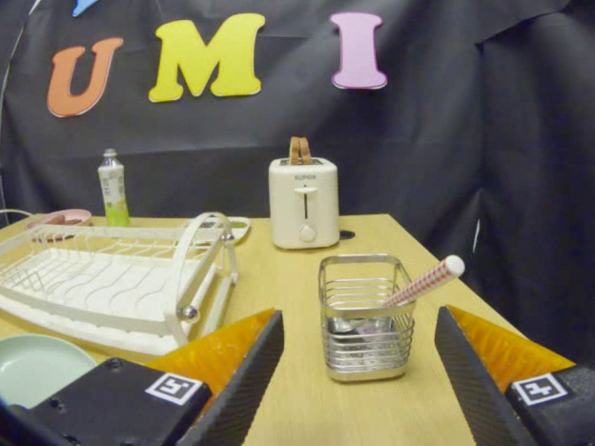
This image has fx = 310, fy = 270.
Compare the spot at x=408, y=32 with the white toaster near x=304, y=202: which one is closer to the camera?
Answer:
white toaster near x=304, y=202
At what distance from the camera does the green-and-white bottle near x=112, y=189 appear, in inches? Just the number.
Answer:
24.0
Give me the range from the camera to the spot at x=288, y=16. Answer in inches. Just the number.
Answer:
28.0
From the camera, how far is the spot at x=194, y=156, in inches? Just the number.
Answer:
32.8
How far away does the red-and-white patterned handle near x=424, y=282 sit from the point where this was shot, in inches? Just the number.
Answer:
7.1
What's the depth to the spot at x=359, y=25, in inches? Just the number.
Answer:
28.2
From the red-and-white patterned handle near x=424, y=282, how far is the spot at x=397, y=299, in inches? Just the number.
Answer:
1.6
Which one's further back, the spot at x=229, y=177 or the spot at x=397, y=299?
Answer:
spot at x=229, y=177
